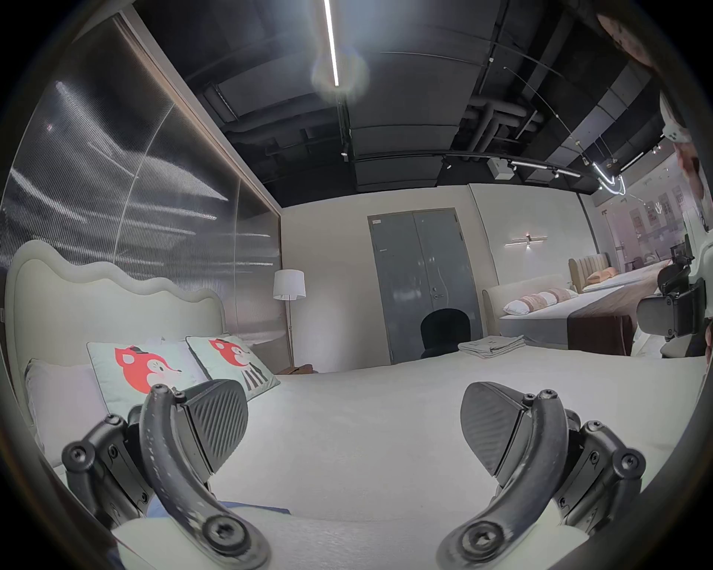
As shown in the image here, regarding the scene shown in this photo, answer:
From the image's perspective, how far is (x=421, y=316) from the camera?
284.3cm

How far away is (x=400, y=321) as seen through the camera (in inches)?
112.06

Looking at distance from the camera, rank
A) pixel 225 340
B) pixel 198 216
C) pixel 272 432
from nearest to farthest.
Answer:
1. pixel 272 432
2. pixel 225 340
3. pixel 198 216

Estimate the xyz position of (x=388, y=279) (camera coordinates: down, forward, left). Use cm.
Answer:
(-7.4, 294.3, -43.8)

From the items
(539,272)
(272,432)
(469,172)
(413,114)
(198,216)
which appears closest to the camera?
(272,432)

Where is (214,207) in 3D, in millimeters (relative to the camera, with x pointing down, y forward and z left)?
(-689, 1533, 1272)

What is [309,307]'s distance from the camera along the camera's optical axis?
2908 millimetres

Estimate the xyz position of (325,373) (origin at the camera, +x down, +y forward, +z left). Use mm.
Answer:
(560, 1237, 200)

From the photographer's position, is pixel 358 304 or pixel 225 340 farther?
pixel 358 304

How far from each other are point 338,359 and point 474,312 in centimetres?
207.1

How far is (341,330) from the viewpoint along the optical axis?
2836mm

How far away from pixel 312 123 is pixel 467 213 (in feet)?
9.023

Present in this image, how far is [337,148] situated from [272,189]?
4.476 feet

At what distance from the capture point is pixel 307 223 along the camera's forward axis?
3156 mm

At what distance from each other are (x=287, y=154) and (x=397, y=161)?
1.959 meters

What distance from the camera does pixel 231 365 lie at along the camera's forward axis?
2.750 ft

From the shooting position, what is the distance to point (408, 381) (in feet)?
2.877

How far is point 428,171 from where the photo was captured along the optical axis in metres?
2.778

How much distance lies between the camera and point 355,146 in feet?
7.141

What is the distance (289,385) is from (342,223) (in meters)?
2.555

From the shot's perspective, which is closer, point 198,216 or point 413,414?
point 413,414

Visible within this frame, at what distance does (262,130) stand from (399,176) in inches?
85.59

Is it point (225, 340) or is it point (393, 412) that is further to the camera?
point (225, 340)
